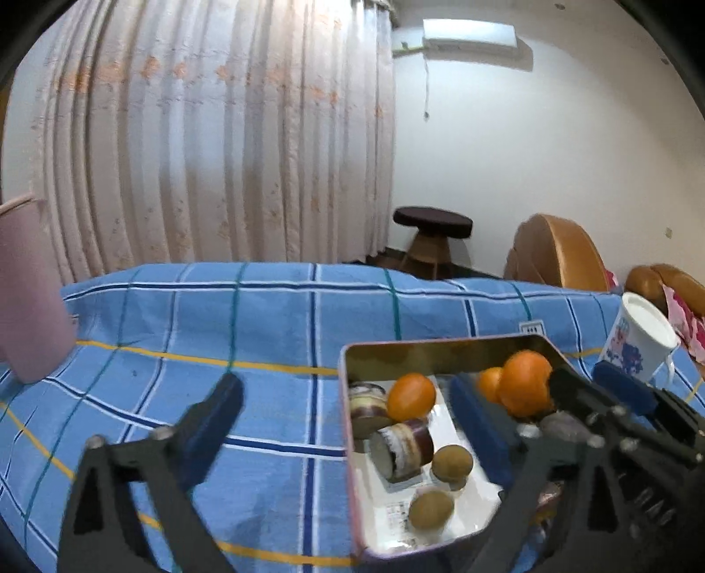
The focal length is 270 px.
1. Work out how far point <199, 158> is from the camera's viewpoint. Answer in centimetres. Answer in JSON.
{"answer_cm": 87.9}
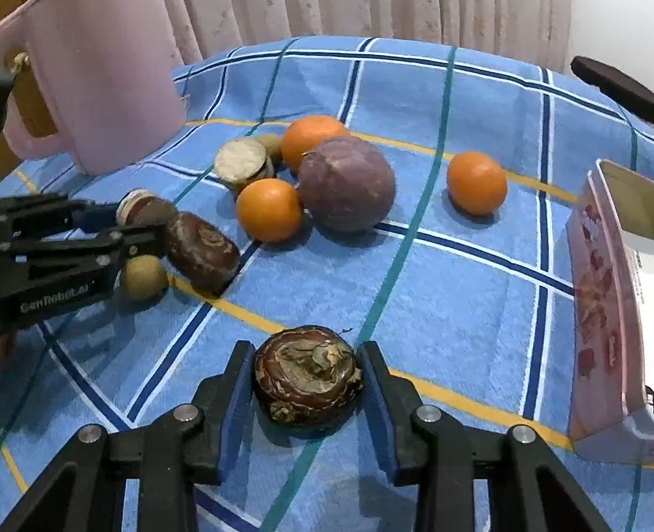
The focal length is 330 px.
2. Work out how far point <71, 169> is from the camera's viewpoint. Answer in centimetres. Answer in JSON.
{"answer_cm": 29.6}
